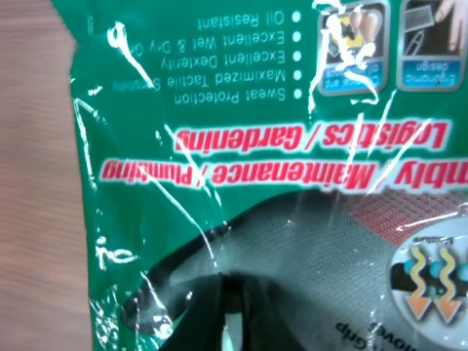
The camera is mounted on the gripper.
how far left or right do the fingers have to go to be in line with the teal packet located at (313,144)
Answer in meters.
Measured left/right from the fingertips, the teal packet located at (313,144) sits 0.022 meters to the right.
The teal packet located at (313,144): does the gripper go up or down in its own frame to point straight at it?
In the gripper frame, pointing straight at the teal packet located at (313,144) requires the gripper to move up.
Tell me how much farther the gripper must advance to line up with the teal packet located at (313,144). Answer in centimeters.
The fingertips would draw even with the teal packet located at (313,144) after a forward move of 1.2 centimeters.
